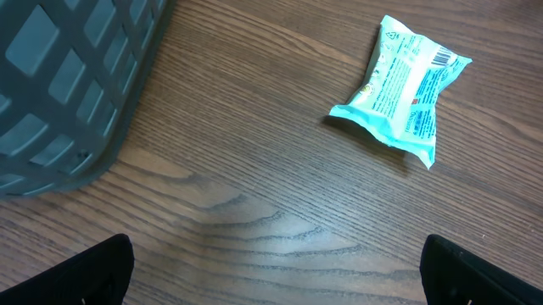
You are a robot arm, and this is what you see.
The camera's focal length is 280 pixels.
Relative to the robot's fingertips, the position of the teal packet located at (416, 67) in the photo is higher.
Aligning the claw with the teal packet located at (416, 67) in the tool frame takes 12.0cm right and 3.6cm up.
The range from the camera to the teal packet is 22.9cm.
